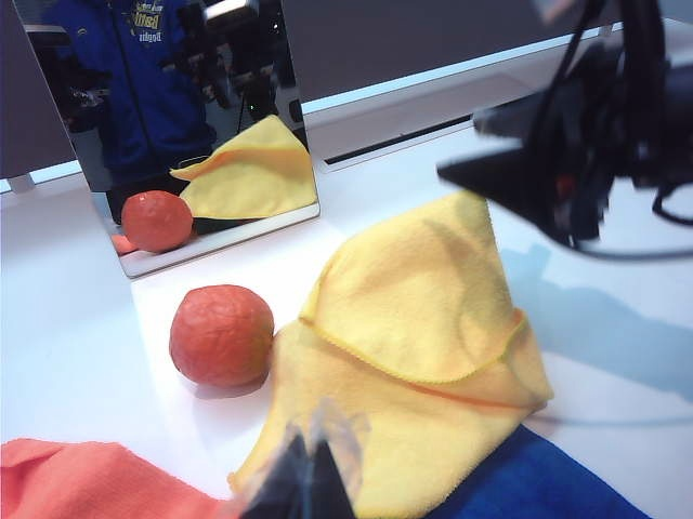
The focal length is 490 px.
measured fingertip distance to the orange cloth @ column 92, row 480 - 22 cm
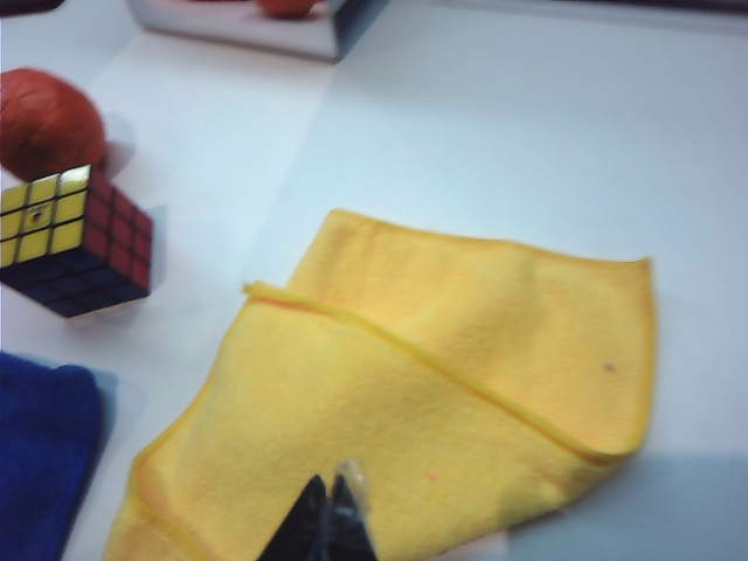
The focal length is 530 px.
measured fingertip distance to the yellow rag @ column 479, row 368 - 15 cm
